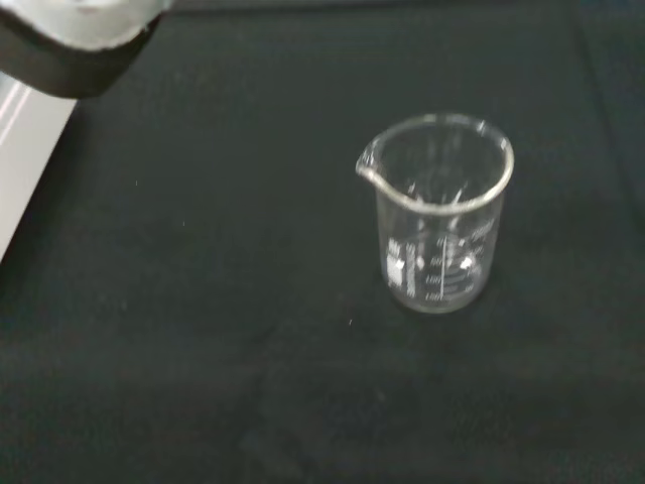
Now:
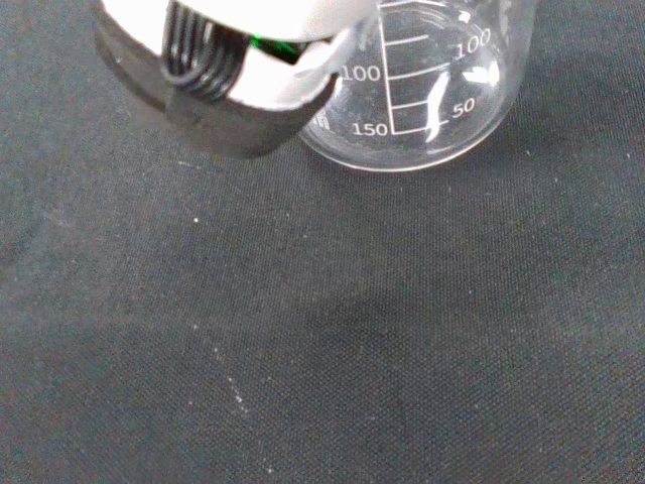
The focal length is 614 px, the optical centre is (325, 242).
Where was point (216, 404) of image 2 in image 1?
[366, 402]
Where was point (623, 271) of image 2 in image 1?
[526, 352]
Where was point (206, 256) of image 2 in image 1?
[353, 341]
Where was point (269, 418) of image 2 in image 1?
[389, 408]
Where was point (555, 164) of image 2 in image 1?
[500, 305]
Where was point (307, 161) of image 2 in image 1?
[394, 299]
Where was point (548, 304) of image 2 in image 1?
[497, 364]
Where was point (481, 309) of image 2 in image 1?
[470, 366]
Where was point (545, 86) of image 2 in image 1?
[496, 269]
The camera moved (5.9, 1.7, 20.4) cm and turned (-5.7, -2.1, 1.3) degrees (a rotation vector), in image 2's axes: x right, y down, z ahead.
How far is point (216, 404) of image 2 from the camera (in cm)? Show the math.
Match in image 1: (366, 402)
Lens distortion: small
Corrected for the turn = (366, 402) rotated by (5.7, 2.1, -1.3) degrees = (390, 337)
Parallax in x = 390 - 216 = 174 px
Pixels from centre = 390 - 325 = 65 px
Depth = (focal length · move right - pixels from centre · move ahead) / parallax = (614 · 5.9 - 65 · 20.4) / 174 = (3622.6 - 1326) / 174 = 2296.6 / 174 = 13.2 cm
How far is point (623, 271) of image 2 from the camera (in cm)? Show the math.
Match in image 1: (526, 352)
Lens distortion: small
Corrected for the turn = (526, 352) rotated by (5.7, 2.1, -1.3) degrees = (550, 286)
Parallax in x = 550 - 623 = -73 px
Pixels from centre = 550 - 325 = 225 px
Depth = (focal length · move right - pixels from centre · move ahead) / parallax = (614 · 5.9 - 225 · 20.4) / (-73) = (3622.6 - 4590) / (-73) = -967.4 / (-73) = 13.3 cm
